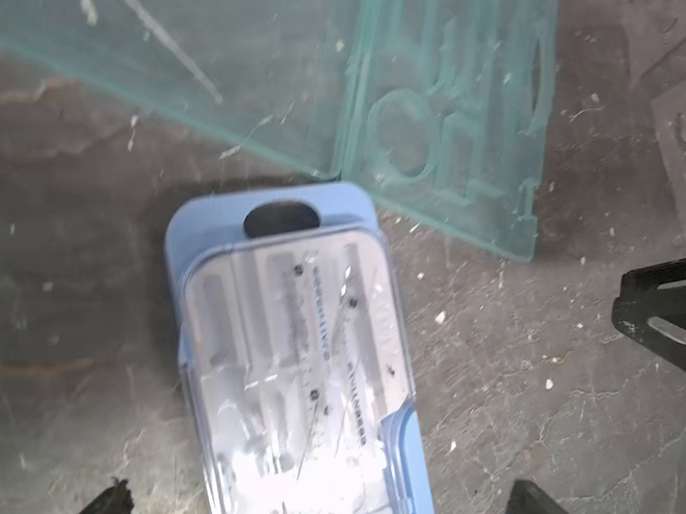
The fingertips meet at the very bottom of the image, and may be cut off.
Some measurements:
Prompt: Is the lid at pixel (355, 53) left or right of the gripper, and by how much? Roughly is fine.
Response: That's 0.02 metres to the right.

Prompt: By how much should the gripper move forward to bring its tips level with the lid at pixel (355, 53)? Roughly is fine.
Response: Close to 0.19 metres.

